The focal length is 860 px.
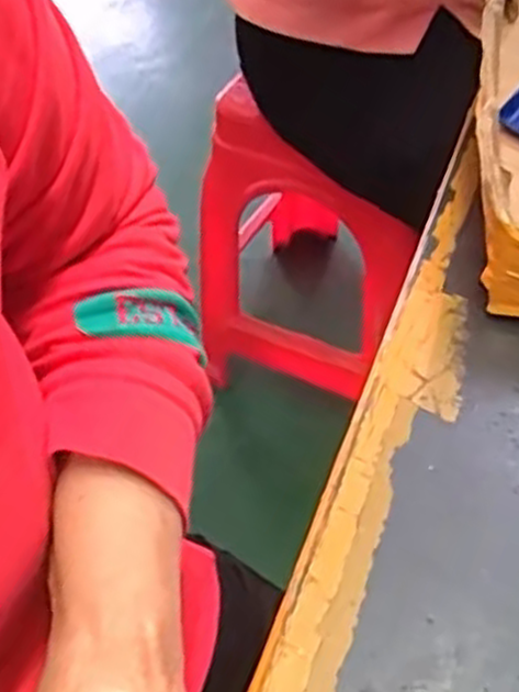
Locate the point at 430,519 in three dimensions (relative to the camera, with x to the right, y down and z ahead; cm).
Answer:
(7.3, 7.3, 35.8)

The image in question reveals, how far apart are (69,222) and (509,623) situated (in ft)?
0.742

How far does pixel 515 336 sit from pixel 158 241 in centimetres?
19.0

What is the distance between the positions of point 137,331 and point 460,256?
206mm

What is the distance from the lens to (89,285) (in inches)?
12.70

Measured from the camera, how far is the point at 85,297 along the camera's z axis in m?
0.321

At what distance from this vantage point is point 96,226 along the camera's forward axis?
0.330 metres

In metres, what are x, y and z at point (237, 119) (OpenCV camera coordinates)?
(-0.023, -0.258, 0.986)

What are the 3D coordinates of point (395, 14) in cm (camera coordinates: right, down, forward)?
(12.3, -29.6, 76.7)

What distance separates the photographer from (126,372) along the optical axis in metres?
0.303

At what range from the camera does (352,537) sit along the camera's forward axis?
0.354m

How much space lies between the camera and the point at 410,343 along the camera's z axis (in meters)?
0.419

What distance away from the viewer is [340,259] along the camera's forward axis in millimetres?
1444

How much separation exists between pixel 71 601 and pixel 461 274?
273mm

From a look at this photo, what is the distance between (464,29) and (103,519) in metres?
0.699

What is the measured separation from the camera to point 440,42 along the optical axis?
0.828 m

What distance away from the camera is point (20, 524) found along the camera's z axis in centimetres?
26.3
